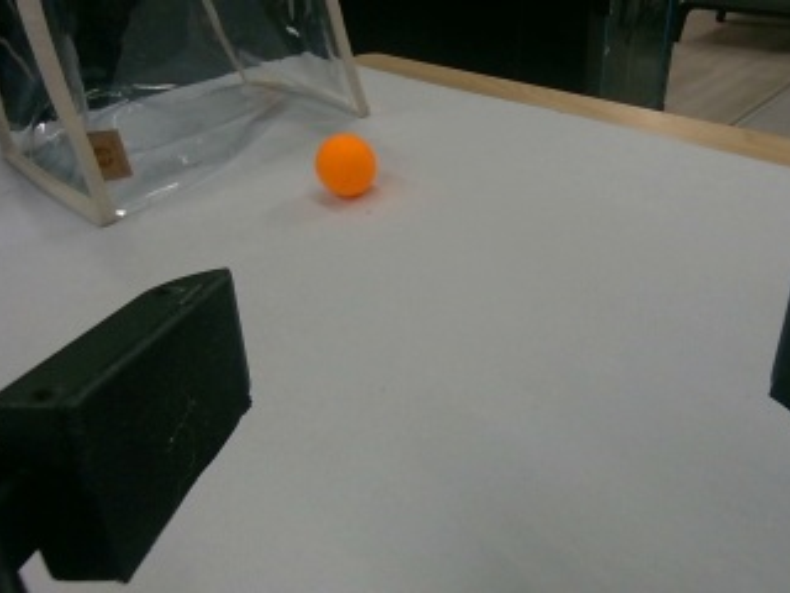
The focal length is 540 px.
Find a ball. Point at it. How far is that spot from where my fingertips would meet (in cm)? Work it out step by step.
Where the fingertips would meet: at (513, 327), depth ≈ 11.2 cm
Ball: at (346, 164), depth ≈ 34.7 cm
Ahead = object depth - fingertip depth = 34.7 - 11.2 = 23.5 cm
Right of the fingertips ≈ -8.9 cm
Down from the fingertips ≈ -9.2 cm
Distance = √(ahead² + right² + down²) = √(23.5² + (-8.9)² + (-9.2)²) = 26.8 cm
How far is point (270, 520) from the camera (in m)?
0.185
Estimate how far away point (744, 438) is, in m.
0.197
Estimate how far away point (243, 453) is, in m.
0.207
